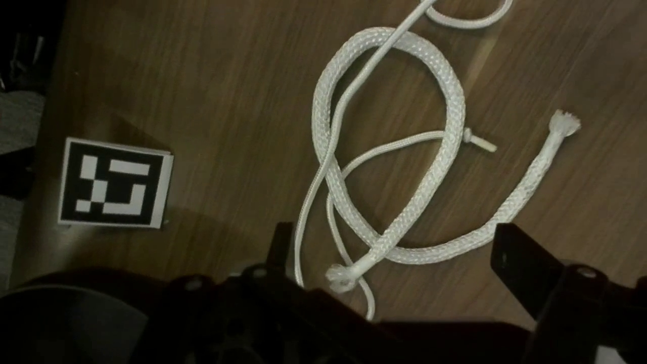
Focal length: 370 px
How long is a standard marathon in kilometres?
A standard marathon is about 42.2 kilometres long.
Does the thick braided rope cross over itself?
Yes, the thick rope forms a loop and crosses over itself.
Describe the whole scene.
A thick white braided rope lies looped on a brown wooden surface, with a thinner white cord running over and under it. A black-and-white square marker sits to the left. Dark gripper parts reach in along the bottom edge.
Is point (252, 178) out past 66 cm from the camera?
No.
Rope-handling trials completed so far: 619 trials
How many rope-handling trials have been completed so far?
619 trials have been completed so far.
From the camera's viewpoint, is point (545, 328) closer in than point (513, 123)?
Yes.
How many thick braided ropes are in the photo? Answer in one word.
One
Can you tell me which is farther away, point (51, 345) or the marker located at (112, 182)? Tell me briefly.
Farther: point (51, 345)
